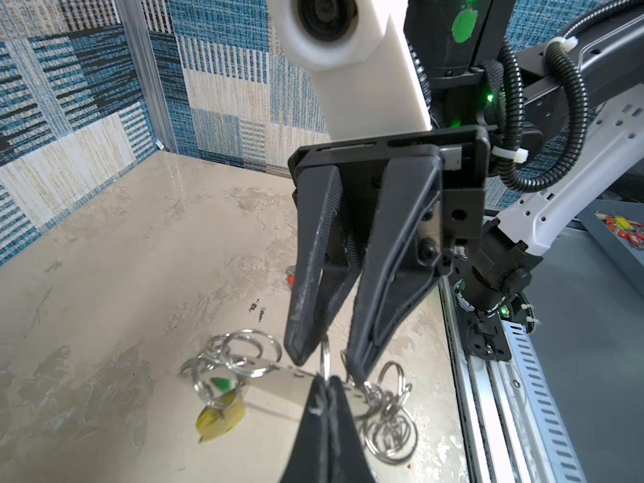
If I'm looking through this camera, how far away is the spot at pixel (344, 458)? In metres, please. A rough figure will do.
0.06 metres
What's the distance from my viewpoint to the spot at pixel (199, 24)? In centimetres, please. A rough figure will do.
56 centimetres
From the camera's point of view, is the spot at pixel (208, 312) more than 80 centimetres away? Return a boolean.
false
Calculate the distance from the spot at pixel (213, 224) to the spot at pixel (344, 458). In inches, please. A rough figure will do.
21 inches
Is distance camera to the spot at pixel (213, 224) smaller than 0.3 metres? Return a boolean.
false
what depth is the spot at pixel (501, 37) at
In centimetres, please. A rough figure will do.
16 centimetres
